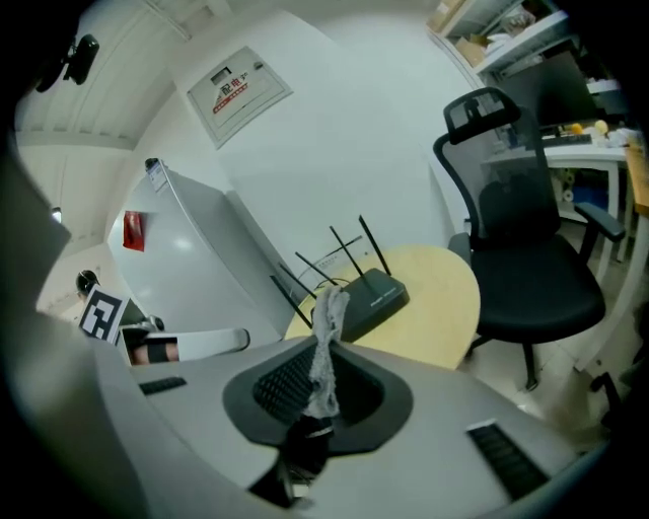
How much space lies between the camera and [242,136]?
1.982ft

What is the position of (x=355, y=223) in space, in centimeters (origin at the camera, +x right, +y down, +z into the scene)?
(15.0, -16.6, 72.6)

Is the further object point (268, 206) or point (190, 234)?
point (268, 206)

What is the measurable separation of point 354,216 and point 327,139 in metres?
0.393

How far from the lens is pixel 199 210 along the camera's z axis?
0.508 m

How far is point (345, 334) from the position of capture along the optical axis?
31.9cm

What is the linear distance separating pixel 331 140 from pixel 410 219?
0.548 m

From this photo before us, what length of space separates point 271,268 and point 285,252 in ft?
0.872

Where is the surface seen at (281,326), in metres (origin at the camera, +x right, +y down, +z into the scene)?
(-0.183, 0.295, 0.605)

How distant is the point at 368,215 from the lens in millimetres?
713

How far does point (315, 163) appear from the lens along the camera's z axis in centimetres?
64.9

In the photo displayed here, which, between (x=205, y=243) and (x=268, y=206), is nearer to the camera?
(x=205, y=243)

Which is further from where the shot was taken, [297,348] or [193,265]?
[193,265]

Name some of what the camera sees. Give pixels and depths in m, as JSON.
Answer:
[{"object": "pale grey cloth", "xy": [330, 305], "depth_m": 0.117}, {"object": "router", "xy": [374, 296], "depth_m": 0.362}]

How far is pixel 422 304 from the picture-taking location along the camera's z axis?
30.4 centimetres

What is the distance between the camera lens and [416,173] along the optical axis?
2.110 ft

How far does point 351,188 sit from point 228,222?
66.9cm

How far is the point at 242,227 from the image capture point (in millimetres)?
920
